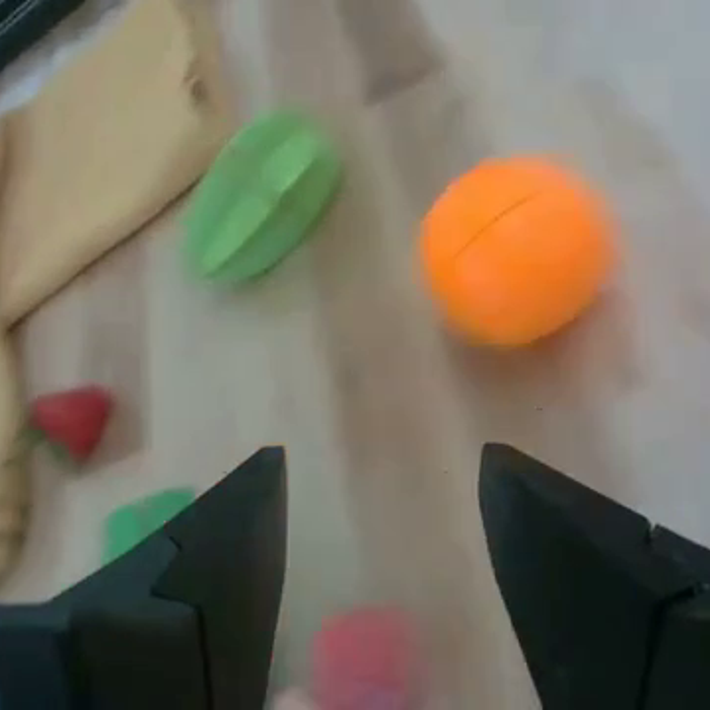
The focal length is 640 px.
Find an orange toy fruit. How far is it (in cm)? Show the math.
Pixel: (515, 225)
Edges: (433, 289), (604, 204)
Size in the image = √((604 - 433)² + (289 - 204)²) = 191 px
Real size ≈ 5.0 cm
Depth = focal length × real size / size in the image = 640 × 5.0 / 191 = 16.8 cm
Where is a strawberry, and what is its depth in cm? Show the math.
Pixel: (70, 413)
Edges: (50, 443), (95, 388)
Size in the image = √((95 - 50)² + (443 - 388)²) = 71 px
Real size ≈ 3.0 cm
Depth = focal length × real size / size in the image = 640 × 3.0 / 71 = 27.0 cm
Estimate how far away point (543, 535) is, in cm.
8.1
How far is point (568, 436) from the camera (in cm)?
18.5
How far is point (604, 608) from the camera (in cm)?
6.7
